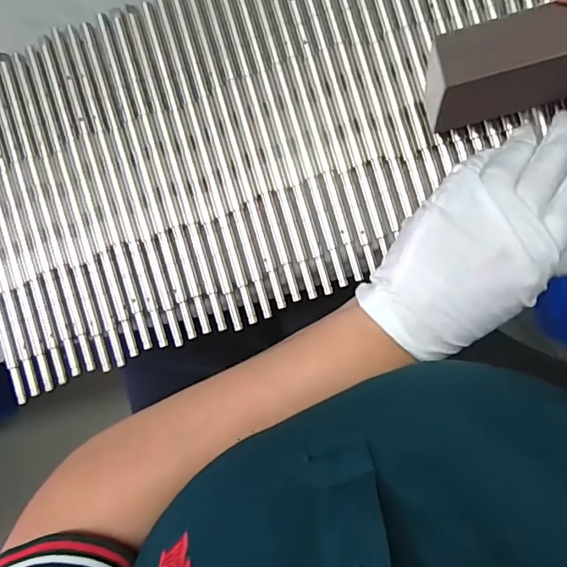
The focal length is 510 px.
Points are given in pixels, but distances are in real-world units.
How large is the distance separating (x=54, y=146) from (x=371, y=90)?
20.4 cm

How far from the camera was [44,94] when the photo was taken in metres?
0.326

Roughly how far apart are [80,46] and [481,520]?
34.0 centimetres

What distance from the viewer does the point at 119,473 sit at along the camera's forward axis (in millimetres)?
266

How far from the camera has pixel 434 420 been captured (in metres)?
0.219

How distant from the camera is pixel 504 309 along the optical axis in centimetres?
25.3

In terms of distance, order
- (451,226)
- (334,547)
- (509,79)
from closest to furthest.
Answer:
(334,547), (451,226), (509,79)

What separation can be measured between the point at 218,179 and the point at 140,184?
5.1cm

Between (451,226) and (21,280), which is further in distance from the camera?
(21,280)

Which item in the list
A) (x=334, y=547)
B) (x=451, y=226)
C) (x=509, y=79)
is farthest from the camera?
(x=509, y=79)

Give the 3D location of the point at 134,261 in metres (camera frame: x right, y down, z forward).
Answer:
(-0.094, -0.015, 0.323)

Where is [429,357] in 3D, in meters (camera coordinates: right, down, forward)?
(0.078, 0.039, 0.270)

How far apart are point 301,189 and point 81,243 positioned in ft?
0.477

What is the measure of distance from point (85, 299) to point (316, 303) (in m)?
0.148

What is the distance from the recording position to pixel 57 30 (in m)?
0.322

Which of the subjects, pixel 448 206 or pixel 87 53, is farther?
pixel 87 53

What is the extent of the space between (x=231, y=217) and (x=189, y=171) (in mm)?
39

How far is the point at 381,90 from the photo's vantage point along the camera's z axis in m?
0.296

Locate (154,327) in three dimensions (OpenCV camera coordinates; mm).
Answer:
(-82, 28, 328)

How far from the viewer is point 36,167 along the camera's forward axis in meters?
0.329

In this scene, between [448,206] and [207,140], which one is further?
[207,140]

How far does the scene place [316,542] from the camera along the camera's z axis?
18.9 cm

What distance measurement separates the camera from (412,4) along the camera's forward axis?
0.956 feet
